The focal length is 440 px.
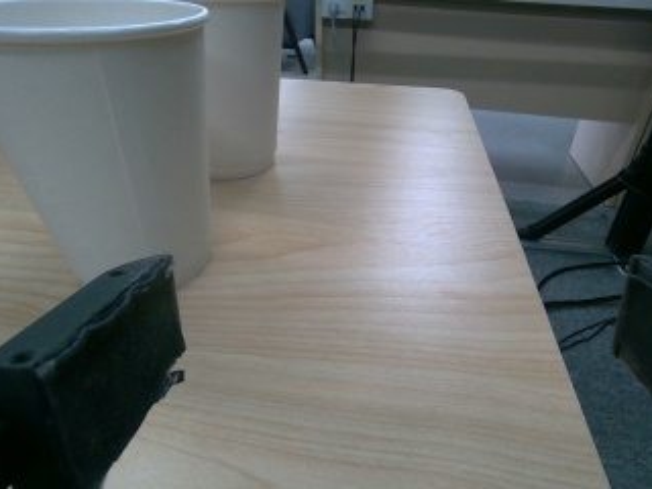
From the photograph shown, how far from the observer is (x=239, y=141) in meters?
0.285

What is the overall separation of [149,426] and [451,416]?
99mm

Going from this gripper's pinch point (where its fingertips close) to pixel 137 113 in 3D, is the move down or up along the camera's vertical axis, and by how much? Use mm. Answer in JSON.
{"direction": "up", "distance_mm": 50}

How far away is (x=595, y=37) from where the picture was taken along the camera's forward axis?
1409mm

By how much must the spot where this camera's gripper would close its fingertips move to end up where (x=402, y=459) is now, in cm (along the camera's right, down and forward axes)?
(0.6, 6.0, 2.4)

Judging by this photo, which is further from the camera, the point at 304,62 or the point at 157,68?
the point at 304,62

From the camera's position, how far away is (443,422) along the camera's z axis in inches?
5.74

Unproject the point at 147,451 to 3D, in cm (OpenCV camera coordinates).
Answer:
(-5.4, 6.3, 13.9)

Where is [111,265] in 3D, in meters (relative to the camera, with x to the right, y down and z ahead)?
(-0.087, 0.009, 0.186)

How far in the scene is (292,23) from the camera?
327.7 centimetres

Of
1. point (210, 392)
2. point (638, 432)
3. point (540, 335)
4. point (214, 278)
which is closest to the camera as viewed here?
point (210, 392)

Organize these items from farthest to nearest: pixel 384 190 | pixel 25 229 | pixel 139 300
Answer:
pixel 384 190 → pixel 25 229 → pixel 139 300

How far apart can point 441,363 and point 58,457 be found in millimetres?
134

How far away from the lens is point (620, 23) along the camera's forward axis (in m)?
1.373

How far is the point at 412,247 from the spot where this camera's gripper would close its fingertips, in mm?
126

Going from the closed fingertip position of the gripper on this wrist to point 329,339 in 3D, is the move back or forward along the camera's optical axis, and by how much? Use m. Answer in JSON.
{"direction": "forward", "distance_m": 0.067}

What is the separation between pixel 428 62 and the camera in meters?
1.547

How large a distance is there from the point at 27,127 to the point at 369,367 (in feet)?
0.461

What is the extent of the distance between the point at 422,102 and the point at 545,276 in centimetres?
102.0

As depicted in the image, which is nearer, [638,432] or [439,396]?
[439,396]

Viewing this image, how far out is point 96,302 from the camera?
0.237 feet

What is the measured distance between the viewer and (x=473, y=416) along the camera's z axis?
148mm

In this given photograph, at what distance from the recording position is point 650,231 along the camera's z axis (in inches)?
52.29

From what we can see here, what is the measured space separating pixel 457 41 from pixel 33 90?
1.601 m

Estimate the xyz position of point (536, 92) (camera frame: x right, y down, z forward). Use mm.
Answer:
(762, -549, 1539)

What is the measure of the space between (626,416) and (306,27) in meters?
3.409
